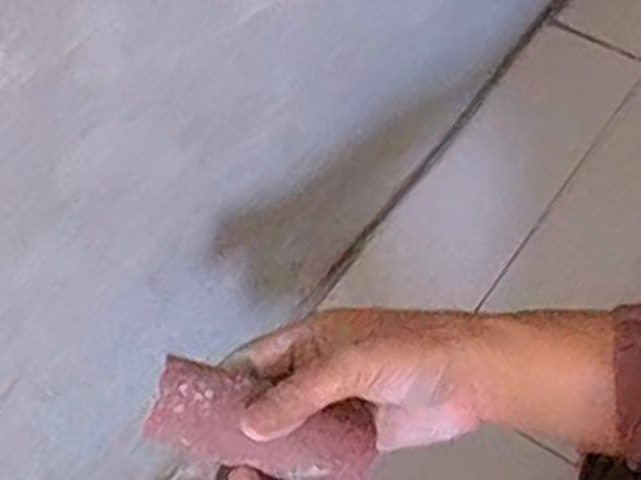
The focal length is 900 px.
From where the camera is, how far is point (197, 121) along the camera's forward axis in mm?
456

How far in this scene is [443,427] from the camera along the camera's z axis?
42.0 cm

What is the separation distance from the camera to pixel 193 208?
49.2cm

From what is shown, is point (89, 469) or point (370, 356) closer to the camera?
point (370, 356)

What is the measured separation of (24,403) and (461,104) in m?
0.465

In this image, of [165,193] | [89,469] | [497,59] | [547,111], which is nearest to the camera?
[165,193]

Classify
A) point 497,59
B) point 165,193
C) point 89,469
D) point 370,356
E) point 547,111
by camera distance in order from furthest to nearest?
point 547,111, point 497,59, point 89,469, point 165,193, point 370,356

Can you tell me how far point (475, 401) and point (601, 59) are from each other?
579 millimetres

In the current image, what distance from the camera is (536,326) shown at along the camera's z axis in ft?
1.315

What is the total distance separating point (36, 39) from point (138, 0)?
0.178ft

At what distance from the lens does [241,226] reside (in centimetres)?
55.1

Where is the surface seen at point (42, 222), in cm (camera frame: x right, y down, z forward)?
(-11.9, -0.7, 39.4)

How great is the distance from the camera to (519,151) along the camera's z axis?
1.005m

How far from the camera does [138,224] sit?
18.09 inches

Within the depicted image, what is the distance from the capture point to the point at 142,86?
0.402 meters

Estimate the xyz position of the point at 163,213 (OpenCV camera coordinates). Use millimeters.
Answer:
(-81, -14, 471)

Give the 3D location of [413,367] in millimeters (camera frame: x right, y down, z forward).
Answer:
(41, 56, 394)

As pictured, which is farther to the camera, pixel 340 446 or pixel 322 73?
pixel 322 73

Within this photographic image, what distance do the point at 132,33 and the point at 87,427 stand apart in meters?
0.237

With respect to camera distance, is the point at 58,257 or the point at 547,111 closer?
the point at 58,257

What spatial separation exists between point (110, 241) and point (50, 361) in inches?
2.60

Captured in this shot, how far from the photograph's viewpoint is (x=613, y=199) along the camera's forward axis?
1.007 m

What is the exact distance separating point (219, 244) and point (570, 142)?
1.887 ft
